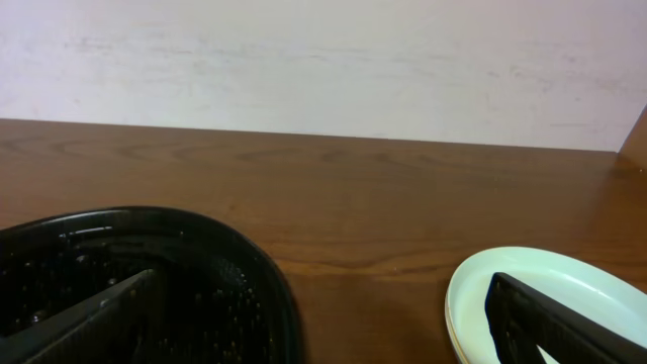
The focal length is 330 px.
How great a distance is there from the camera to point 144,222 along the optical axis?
35.4 centimetres

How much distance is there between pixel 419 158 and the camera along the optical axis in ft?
1.863

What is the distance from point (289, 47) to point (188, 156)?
0.243 meters

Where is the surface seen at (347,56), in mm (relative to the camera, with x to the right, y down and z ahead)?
(45, -209, 551)

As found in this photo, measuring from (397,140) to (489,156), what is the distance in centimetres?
16.5

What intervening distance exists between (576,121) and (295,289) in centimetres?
61.9

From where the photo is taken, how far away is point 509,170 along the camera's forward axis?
1.784 ft

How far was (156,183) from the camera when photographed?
0.453 metres

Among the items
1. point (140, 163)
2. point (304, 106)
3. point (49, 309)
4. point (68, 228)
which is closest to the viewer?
point (49, 309)

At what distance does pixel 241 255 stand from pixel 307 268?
0.068 metres

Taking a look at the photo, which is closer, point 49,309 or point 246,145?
point 49,309

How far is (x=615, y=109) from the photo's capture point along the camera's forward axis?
589 millimetres

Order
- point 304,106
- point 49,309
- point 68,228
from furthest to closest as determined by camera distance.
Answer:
point 304,106
point 68,228
point 49,309

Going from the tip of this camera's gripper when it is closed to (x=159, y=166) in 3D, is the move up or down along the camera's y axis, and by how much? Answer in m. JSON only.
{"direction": "up", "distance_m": 0.057}

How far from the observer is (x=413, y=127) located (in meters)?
0.620

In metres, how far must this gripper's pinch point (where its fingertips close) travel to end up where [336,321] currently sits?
0.207

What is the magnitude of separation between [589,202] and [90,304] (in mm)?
591

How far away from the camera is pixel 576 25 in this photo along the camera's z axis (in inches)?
20.61

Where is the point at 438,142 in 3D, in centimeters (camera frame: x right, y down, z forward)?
(22.6, -7.4, 63.0)

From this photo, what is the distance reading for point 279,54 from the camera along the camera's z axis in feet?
1.795

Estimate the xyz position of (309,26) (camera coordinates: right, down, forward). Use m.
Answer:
(-0.017, -0.248, 0.526)

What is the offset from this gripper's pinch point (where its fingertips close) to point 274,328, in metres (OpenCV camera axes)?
(-0.037, 0.083, 0.167)

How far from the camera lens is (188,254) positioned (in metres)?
0.332

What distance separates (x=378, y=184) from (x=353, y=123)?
0.574 ft

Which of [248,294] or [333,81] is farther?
[333,81]

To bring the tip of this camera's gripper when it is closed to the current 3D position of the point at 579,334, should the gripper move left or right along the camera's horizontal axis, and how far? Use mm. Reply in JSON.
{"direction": "right", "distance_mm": 50}
